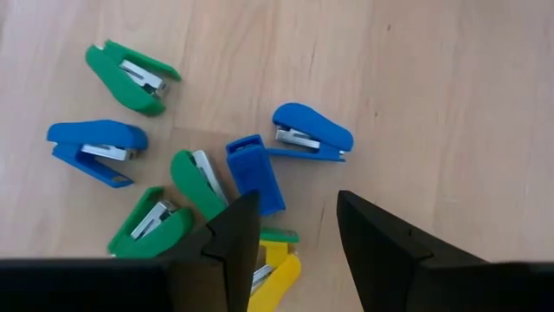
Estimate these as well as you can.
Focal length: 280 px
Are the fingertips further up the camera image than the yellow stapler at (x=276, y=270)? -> yes
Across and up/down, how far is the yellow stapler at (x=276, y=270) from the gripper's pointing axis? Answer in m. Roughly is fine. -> left 0.01 m, down 0.04 m
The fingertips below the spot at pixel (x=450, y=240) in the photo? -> no
